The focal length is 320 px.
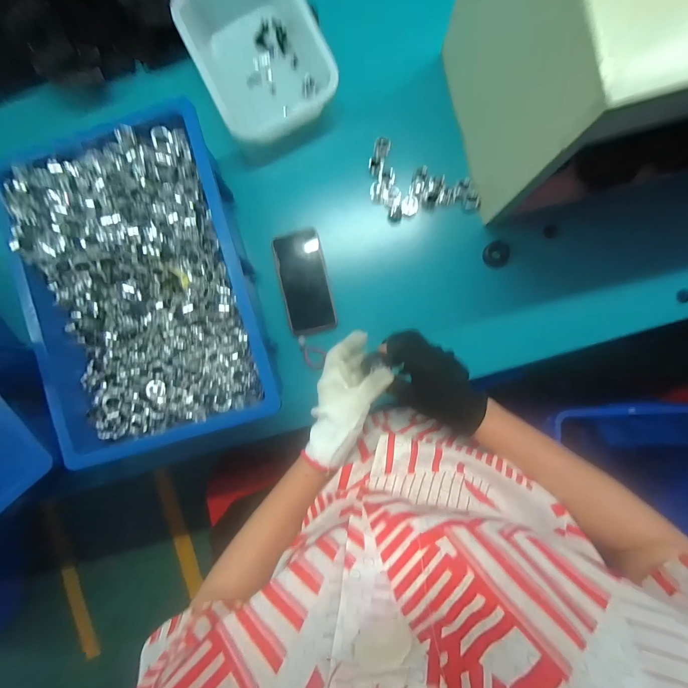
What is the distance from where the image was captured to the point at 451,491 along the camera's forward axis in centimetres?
31.1

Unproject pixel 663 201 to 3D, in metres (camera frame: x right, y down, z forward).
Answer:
(0.521, -0.232, 0.518)

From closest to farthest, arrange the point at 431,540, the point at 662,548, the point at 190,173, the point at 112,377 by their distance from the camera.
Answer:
the point at 431,540 < the point at 662,548 < the point at 190,173 < the point at 112,377

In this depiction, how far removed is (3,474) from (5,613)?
4.038 ft

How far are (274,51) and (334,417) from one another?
64.8cm

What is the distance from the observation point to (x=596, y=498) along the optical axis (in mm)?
302

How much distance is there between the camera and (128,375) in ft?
1.675

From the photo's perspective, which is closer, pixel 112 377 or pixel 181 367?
pixel 181 367

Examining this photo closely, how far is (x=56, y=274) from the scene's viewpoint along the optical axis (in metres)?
0.479

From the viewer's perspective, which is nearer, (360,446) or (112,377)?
(360,446)

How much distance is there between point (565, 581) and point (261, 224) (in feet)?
1.923

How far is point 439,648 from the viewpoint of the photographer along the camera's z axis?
0.164 meters

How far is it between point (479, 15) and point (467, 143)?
0.487ft

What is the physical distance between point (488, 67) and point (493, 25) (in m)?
0.042

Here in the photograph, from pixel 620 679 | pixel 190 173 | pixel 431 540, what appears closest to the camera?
pixel 620 679

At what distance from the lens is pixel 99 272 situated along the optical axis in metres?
0.468

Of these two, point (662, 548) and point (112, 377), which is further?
point (112, 377)

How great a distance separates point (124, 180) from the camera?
0.471m

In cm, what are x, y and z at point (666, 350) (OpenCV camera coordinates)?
(138.0, 2.7, 136.1)

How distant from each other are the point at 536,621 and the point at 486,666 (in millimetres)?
39

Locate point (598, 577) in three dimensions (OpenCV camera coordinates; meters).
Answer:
(0.158, 0.145, 0.197)

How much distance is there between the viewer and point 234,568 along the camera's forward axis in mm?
327

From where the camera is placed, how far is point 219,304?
1.551 ft
